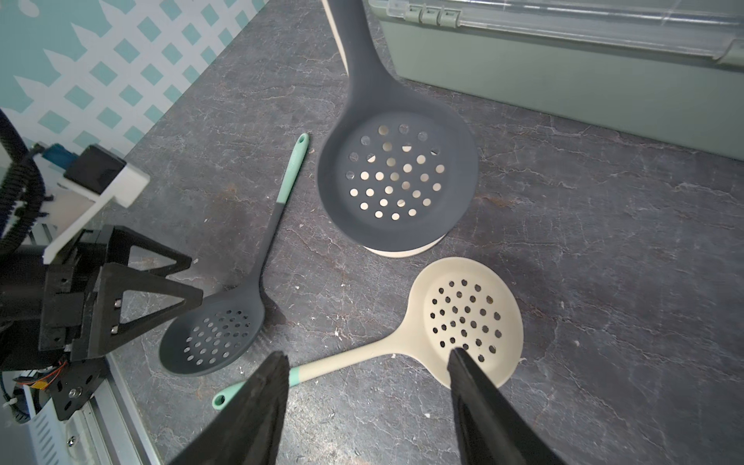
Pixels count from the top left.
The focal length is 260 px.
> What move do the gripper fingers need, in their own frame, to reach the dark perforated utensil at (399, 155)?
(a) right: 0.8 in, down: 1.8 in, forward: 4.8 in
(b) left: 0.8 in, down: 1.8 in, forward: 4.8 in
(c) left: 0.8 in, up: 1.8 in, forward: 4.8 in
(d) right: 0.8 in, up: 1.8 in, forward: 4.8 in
(d)
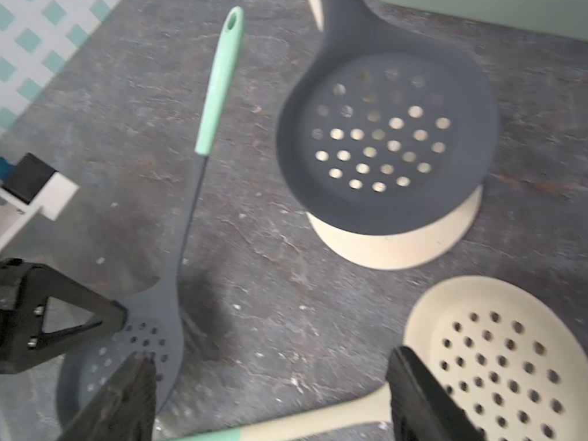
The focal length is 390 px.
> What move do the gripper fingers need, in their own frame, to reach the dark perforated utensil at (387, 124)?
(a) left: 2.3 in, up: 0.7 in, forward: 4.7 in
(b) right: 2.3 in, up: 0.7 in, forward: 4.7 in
(b)
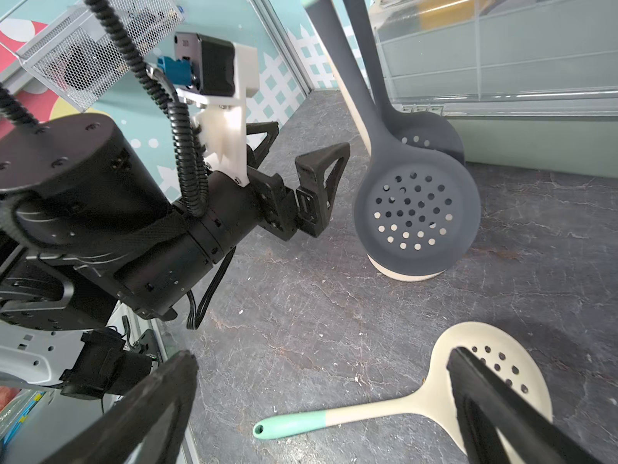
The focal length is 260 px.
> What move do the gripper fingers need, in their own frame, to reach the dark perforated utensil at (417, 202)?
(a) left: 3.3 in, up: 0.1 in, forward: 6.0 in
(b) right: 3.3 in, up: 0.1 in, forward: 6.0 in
(b)
